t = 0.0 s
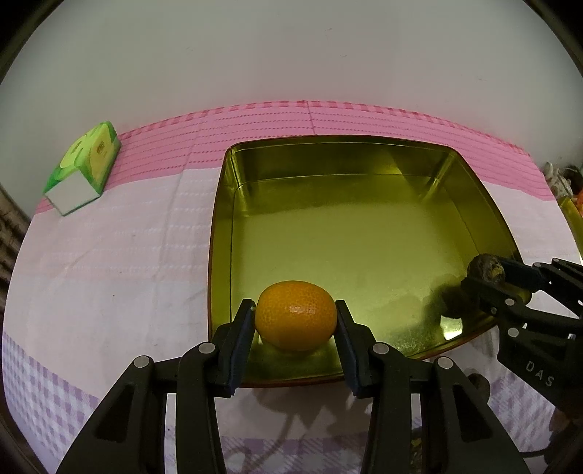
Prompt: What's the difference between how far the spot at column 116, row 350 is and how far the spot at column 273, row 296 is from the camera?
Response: about 2.5 centimeters

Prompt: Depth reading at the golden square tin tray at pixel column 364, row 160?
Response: about 19.9 centimeters

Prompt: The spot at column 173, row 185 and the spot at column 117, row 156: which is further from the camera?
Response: the spot at column 117, row 156

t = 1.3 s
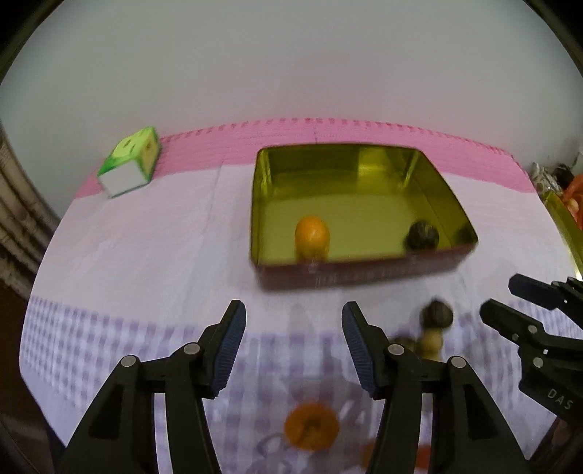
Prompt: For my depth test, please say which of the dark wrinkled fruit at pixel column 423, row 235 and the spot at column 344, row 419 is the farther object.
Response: the dark wrinkled fruit at pixel column 423, row 235

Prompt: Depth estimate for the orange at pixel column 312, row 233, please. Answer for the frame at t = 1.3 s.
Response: about 21.1 centimeters

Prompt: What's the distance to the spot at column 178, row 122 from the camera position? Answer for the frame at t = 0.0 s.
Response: about 29.0 centimeters

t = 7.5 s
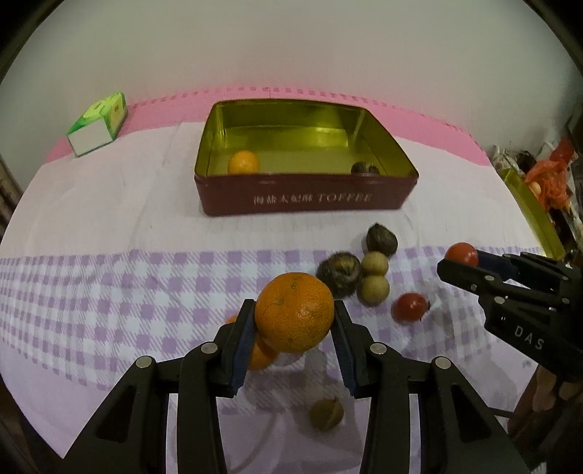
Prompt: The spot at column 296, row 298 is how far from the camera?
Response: about 10.0 centimeters

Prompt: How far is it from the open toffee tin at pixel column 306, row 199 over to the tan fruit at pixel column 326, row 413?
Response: about 18.4 centimeters

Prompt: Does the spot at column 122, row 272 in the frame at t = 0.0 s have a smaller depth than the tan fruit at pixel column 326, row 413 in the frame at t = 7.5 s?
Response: no

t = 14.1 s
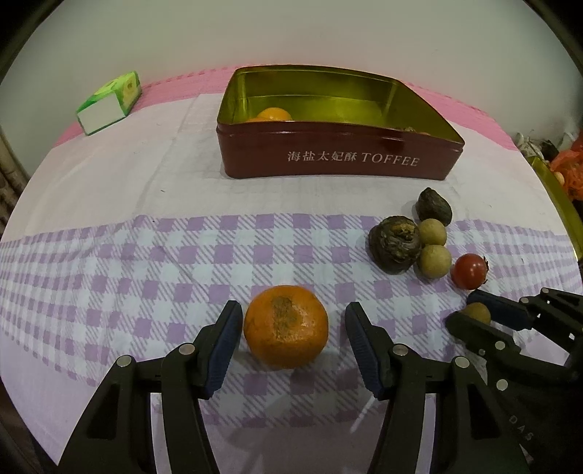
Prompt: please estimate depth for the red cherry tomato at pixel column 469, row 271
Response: about 12.2 centimeters

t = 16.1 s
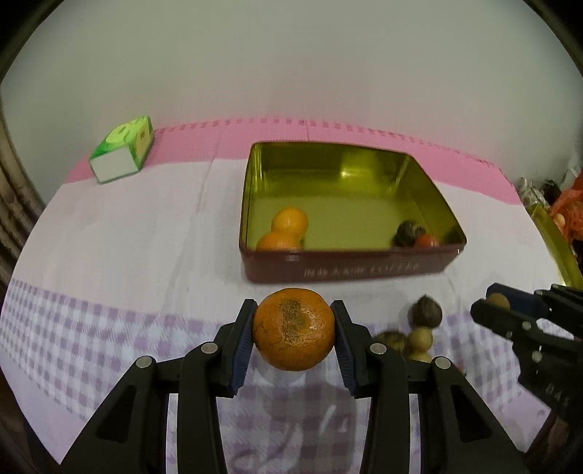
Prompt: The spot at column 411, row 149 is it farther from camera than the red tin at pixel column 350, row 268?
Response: yes

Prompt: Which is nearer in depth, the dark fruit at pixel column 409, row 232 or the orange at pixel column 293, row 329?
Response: the orange

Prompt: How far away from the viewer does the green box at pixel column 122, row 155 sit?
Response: about 27.1 centimeters

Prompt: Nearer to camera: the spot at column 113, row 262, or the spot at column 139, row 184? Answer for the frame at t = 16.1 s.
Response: the spot at column 113, row 262

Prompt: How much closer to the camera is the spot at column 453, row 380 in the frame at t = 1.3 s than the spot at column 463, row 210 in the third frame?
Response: 22.4 centimeters

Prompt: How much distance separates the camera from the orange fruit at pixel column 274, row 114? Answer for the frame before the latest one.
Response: about 17.7 centimeters

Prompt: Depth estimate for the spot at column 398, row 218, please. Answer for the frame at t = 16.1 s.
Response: about 27.0 centimeters

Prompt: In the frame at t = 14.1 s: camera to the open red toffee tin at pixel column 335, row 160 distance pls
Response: about 17.2 centimeters

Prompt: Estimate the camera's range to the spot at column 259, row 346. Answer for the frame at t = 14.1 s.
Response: about 9.2 centimeters

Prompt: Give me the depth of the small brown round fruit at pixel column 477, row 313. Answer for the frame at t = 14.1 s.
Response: about 10.8 centimeters

